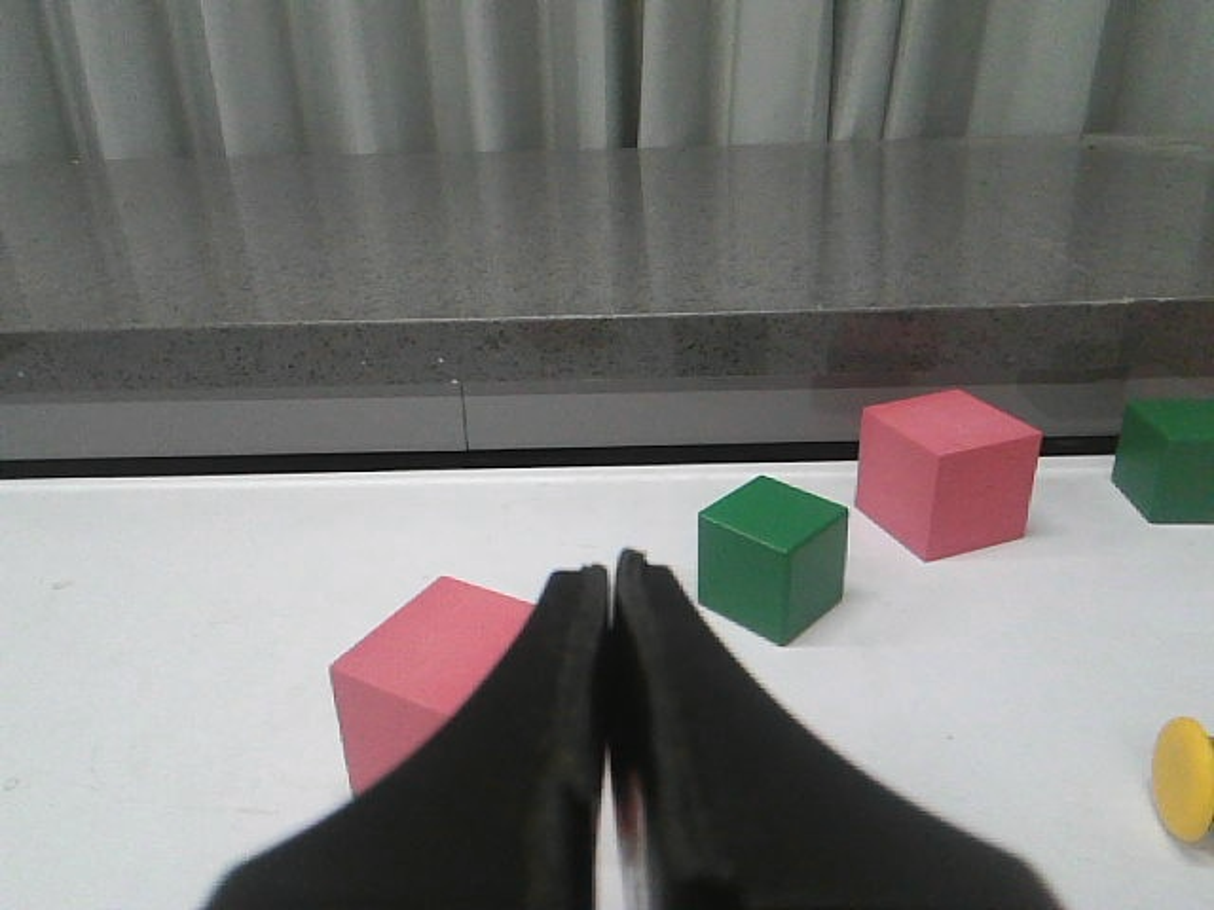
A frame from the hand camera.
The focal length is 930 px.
> Can the hand, opened 3.1 centimetres, get around the green cube at <772, 539>?
no
> How far is it from the green cube at <772, 539> over to the pink cube at <945, 459>? (in cm)
~10 centimetres
> What distance is the green cube at <772, 539> from the camera at? (in cm)
~39 centimetres
